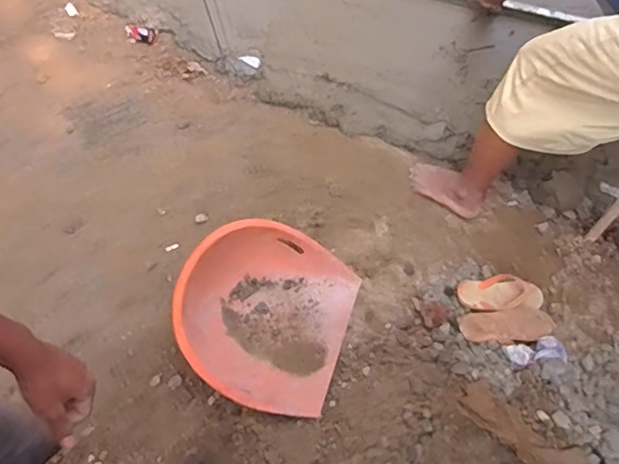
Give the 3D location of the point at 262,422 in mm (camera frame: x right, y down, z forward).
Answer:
(-110, 441, 1268)

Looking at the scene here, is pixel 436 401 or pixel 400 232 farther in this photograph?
pixel 400 232

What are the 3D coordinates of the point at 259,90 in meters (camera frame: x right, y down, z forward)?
(-0.161, -0.457, 1.773)

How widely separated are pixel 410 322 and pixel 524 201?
529mm

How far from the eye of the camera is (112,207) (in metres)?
1.555

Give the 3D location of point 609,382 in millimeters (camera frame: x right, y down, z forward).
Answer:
(706, 354, 1294)

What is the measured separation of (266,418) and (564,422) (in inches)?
25.46

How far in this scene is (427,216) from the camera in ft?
5.015

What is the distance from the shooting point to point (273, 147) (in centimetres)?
164.4

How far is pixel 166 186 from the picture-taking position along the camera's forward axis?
1.589 metres

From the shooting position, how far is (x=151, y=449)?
1.256 meters

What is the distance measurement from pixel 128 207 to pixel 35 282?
31.3 cm

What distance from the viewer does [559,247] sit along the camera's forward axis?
1515mm

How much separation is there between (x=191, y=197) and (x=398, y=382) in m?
0.766

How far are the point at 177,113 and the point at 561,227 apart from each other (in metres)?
1.190

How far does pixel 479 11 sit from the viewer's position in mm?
1907

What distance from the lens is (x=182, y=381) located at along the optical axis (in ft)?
4.382

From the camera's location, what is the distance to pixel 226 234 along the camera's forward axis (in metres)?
1.351

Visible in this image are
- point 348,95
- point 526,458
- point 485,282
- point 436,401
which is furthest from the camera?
point 348,95

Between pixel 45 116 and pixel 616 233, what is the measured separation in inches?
68.62

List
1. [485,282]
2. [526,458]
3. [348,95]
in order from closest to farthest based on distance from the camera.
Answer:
[526,458] → [485,282] → [348,95]

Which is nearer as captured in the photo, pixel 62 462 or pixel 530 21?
pixel 62 462

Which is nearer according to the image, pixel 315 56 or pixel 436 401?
pixel 436 401
